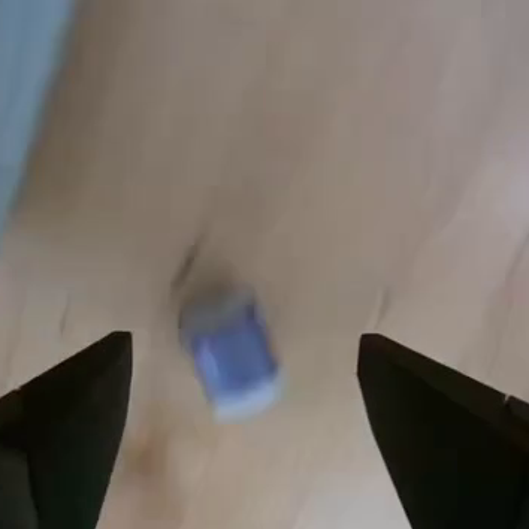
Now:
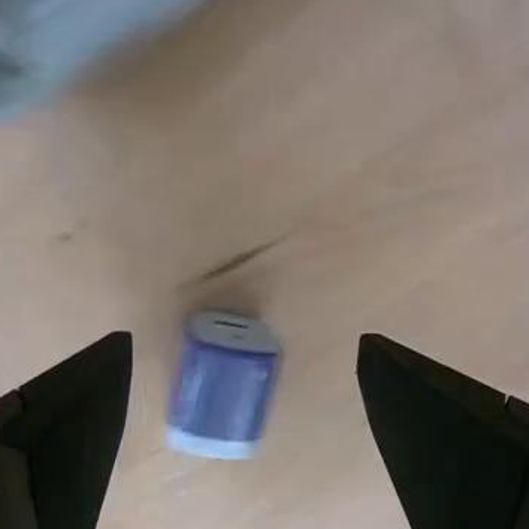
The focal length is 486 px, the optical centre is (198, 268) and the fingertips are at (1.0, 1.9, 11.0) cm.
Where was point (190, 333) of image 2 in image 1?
[188, 327]
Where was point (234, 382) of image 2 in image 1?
[237, 340]
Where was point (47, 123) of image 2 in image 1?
[5, 251]
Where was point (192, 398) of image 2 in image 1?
[215, 375]
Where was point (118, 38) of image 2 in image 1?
[22, 157]
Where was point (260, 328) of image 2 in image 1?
[236, 291]
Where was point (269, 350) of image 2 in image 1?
[248, 302]
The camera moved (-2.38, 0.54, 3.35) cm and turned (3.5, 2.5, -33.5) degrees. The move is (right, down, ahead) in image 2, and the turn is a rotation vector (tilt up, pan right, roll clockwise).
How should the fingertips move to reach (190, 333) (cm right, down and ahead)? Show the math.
Same point in image 1: (188, 327)
Lens distortion: small
Without the rotation = (188, 327) rotated by (-3.5, -2.5, 33.5) degrees = (128, 334)
Parallax in x = 128 - 190 = -62 px
Pixels from centre = 128 - 198 = -70 px
Depth = (focal length · move right - pixels from centre · move ahead) / parallax = (486 · (-2.38) - (-70) · 3.35) / (-62) = (-1156.68 - (-234.5)) / (-62) = -922.18 / (-62) = 14.9 cm
Right of the camera = (x - centre x) · depth / focal length = (190 - 198) · 14.9 / 486 = -0.2 cm
Down from the camera = (y - centre y) · depth / focal length = (333 - 268) · 14.9 / 486 = 2.0 cm
Offset = (right, down, depth) - fingertips = (-0.2, 2.0, 14.9) - (1.0, 1.9, 11.0) = (-1.2, 0.1, 3.9) cm
Would the fingertips close on that exact spot? no
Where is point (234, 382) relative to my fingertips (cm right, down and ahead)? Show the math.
Same point in image 1: (237, 340)
Lens distortion: small
Without the rotation = (237, 340) rotated by (-3.5, -2.5, 33.5) degrees = (162, 373)
Parallax in x = 162 - 234 = -72 px
Pixels from centre = 162 - 198 = -36 px
Depth = (focal length · move right - pixels from centre · move ahead) / parallax = (486 · (-2.38) - (-36) · 3.35) / (-72) = (-1156.68 - (-120.6)) / (-72) = -1036.08 / (-72) = 14.4 cm
Right of the camera = (x - centre x) · depth / focal length = (234 - 198) · 14.4 / 486 = 1.1 cm
Down from the camera = (y - centre y) · depth / focal length = (382 - 268) · 14.4 / 486 = 3.4 cm
Offset = (right, down, depth) - fingertips = (1.1, 3.4, 14.4) - (1.0, 1.9, 11.0) = (0.1, 1.5, 3.4) cm
Would the fingertips close on that exact spot? no
